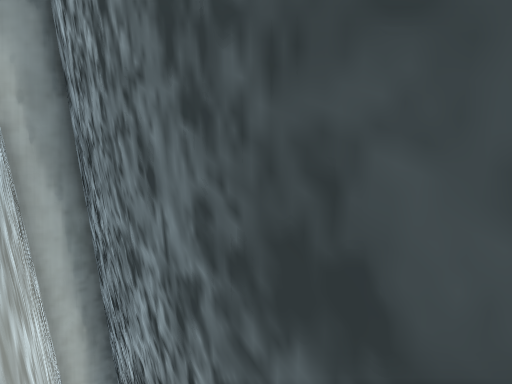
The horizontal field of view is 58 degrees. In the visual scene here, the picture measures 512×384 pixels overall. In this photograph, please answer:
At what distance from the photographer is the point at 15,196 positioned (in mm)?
659

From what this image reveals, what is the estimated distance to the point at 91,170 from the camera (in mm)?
634

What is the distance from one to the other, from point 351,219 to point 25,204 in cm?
73.2

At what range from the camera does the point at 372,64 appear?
11.2cm

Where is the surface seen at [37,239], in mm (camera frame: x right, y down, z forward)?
(-367, 80, 774)

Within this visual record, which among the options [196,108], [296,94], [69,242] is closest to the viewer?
[296,94]

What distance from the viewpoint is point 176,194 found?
11.26 inches

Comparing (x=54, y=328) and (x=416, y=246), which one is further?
(x=54, y=328)

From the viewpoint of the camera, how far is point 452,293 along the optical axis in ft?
0.341

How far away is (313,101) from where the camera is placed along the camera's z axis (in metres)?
0.137

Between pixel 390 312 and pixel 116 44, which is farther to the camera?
pixel 116 44

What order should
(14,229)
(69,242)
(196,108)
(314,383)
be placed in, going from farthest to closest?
(69,242), (14,229), (196,108), (314,383)

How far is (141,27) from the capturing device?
0.920 feet

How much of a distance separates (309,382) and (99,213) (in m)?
0.535

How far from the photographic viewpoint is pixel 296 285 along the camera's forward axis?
0.557 feet

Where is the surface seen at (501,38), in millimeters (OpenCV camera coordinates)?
(44, -27, 82)

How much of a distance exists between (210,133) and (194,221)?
68 millimetres

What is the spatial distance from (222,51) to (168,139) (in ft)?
0.338

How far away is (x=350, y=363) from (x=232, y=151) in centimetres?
9.6

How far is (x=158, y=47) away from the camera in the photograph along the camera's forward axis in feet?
0.849

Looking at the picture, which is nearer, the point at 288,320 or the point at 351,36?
the point at 351,36

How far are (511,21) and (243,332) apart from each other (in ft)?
0.612

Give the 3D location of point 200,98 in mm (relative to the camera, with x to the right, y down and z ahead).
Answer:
(-26, -44, 217)
